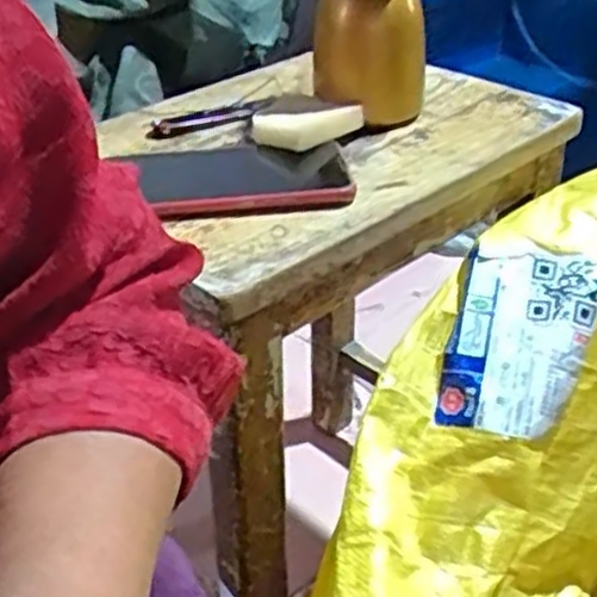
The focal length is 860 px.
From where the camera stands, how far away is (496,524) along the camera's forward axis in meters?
0.529

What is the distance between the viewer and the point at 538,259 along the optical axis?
583 millimetres

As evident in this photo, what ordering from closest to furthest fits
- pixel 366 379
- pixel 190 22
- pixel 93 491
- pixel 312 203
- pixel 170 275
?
pixel 93 491 → pixel 170 275 → pixel 312 203 → pixel 366 379 → pixel 190 22

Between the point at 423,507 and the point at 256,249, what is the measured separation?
0.190 metres

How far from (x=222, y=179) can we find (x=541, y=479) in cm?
29.2

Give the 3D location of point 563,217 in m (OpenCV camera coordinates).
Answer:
(0.188, -0.058, 0.615)

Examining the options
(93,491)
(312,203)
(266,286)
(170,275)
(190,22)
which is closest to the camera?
(93,491)

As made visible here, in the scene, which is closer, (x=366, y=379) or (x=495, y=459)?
(x=495, y=459)

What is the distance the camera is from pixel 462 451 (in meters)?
0.536

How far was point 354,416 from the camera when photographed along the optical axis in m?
1.014

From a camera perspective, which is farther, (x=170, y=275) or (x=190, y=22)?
(x=190, y=22)

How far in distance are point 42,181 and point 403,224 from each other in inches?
12.43

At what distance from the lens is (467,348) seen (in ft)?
1.854

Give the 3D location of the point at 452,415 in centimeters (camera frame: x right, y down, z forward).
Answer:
(9.8, 7.5, 55.3)

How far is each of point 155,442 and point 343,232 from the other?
0.276m

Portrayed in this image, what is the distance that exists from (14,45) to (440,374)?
386 mm

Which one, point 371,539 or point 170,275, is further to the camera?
point 371,539

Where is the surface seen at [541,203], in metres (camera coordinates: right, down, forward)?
(0.181, -0.071, 0.643)

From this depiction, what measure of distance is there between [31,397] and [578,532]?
430mm

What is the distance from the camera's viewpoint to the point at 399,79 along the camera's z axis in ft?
2.110

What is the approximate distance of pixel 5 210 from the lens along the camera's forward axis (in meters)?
0.250

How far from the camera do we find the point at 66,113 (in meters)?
0.253

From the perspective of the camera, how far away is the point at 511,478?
1.750ft
